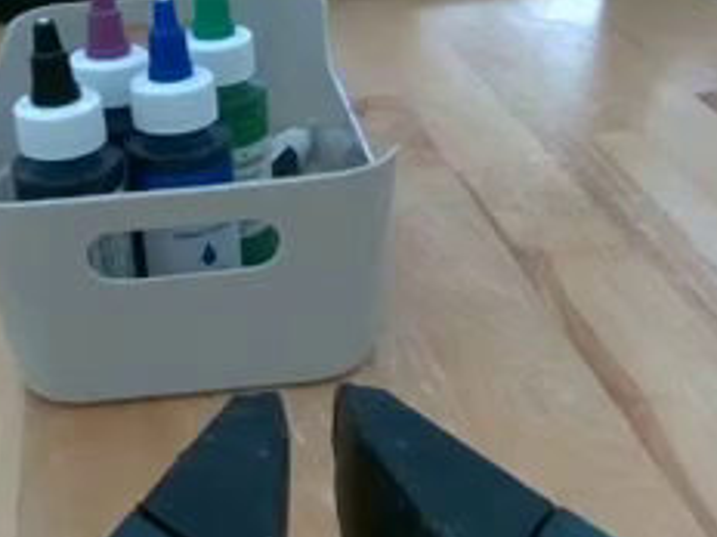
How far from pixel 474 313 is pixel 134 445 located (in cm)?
13.8

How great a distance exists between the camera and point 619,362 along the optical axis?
0.360 metres

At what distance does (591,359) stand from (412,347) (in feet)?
0.200

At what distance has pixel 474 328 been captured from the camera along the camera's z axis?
378 millimetres

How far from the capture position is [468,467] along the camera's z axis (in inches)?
3.38

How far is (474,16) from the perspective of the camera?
677mm

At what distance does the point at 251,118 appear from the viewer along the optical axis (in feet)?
1.165

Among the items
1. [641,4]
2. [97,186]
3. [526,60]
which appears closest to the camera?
[97,186]

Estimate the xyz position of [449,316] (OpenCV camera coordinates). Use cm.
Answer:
(3.2, 1.8, 38.3)

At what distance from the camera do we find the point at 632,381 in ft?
1.155

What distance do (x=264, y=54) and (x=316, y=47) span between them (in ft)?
0.100

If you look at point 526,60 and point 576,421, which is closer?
point 576,421

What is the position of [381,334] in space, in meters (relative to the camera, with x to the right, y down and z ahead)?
(0.007, 0.024, 0.373)

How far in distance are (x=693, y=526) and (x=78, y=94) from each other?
218 mm

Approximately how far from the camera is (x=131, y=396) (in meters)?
0.333

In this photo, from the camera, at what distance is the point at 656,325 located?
0.378m

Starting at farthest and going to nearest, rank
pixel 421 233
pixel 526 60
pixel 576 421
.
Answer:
pixel 526 60 → pixel 421 233 → pixel 576 421

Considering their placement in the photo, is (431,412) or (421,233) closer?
(431,412)

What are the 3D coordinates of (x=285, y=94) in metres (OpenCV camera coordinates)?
(-0.035, -0.082, 0.468)

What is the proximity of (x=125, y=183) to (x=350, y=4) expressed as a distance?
430 mm

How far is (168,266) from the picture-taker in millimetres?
312

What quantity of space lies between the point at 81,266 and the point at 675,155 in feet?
1.004

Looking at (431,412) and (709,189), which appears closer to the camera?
(431,412)
